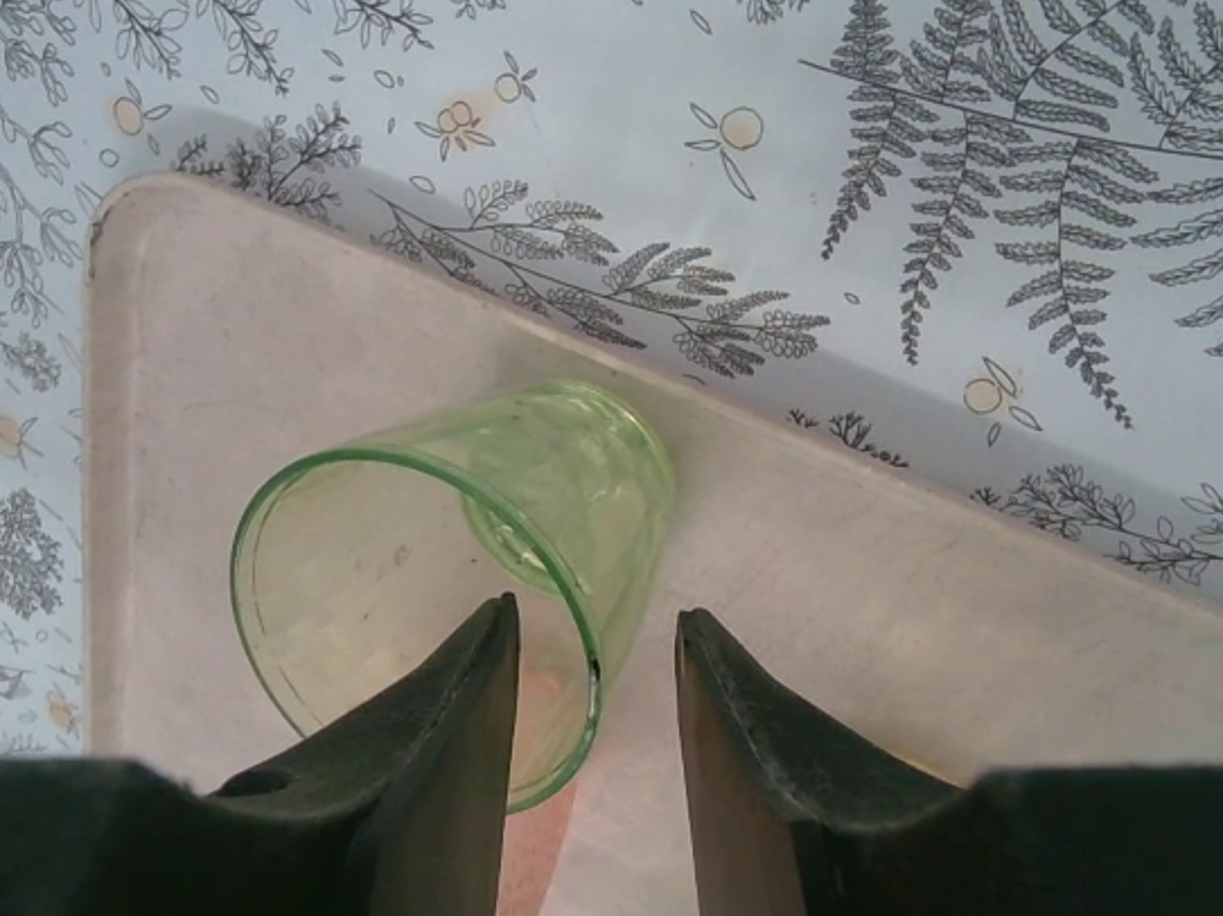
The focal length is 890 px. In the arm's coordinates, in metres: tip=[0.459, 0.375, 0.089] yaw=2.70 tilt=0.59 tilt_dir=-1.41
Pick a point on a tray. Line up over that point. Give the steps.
Tray: pixel (253, 341)
Spot straight below the gripper: (614, 600)
Error right in the image ≈ -0.125 m
Error up in the image ≈ 0.026 m
Image right, in the arm's axes = (cos(yaw), sin(yaw)) = (cos(2.70), sin(2.70)) = (-0.904, 0.427)
Image up, in the arm's axes = (-sin(yaw), cos(yaw)) = (-0.427, -0.904)
Move = error right × image right + error up × image up = -0.125 × (-0.904, 0.427) + 0.026 × (-0.427, -0.904) = (0.102, -0.077) m
New position = tip + move = (0.459, 0.375) + (0.102, -0.077) = (0.561, 0.298) m
Distance to move = √(0.102² + (-0.077)²) = 0.128 m
Already lined up (within 0.02 m)? 0.128 ≥ 0.02, so no
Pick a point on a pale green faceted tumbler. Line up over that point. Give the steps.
Pale green faceted tumbler: pixel (535, 495)
Spot straight below the gripper: (614, 600)
Error right in the image ≈ -0.012 m
Error up in the image ≈ 0.020 m
Image right, in the arm's axes = (cos(yaw), sin(yaw)) = (cos(2.70), sin(2.70)) = (-0.904, 0.427)
Image up, in the arm's axes = (-sin(yaw), cos(yaw)) = (-0.427, -0.904)
Move = error right × image right + error up × image up = -0.012 × (-0.904, 0.427) + 0.020 × (-0.427, -0.904) = (0.002, -0.023) m
New position = tip + move = (0.459, 0.375) + (0.002, -0.023) = (0.461, 0.352) m
Distance to move = √(0.002² + (-0.023)²) = 0.023 m
Already lined up (within 0.02 m)? 0.023 ≥ 0.02, so no
